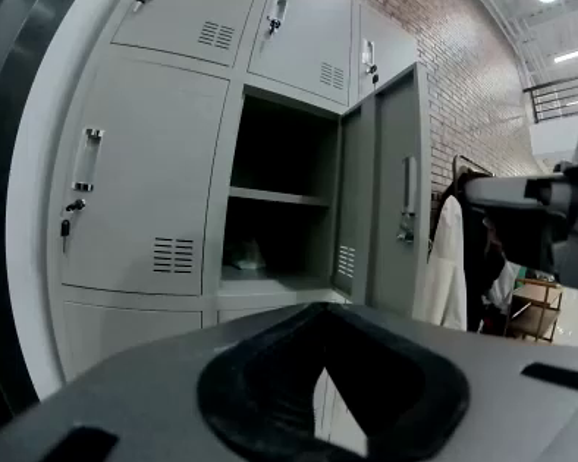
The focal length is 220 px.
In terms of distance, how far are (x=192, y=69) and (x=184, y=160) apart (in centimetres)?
18.3

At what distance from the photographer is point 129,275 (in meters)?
0.352

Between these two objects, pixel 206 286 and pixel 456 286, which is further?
pixel 456 286

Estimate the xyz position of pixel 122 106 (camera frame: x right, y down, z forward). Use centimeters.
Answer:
(-30.3, -20.8, 31.5)

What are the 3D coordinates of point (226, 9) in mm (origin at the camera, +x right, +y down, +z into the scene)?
(-159, -482, 349)

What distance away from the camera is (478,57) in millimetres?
1639

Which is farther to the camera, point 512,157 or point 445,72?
point 512,157

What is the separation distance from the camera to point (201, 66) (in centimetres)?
35.5

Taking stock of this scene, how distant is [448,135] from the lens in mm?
1357

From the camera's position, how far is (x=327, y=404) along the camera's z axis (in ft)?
1.763

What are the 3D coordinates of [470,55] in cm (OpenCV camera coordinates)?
(204.6, -200.6, 154.4)

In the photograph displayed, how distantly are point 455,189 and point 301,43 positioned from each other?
3.793 feet

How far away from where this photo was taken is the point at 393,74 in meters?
0.542

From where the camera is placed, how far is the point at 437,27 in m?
1.275

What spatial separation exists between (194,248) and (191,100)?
272 millimetres

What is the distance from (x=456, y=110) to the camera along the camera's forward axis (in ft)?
4.629

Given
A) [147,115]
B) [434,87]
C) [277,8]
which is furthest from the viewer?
[434,87]

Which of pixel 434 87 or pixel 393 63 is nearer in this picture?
pixel 393 63

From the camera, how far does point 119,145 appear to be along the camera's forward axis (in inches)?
12.75

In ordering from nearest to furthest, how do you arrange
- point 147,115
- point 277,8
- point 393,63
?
point 147,115
point 277,8
point 393,63

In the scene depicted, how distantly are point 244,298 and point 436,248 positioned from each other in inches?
40.47

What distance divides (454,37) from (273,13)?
2517 mm

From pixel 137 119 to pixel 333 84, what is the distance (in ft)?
1.438
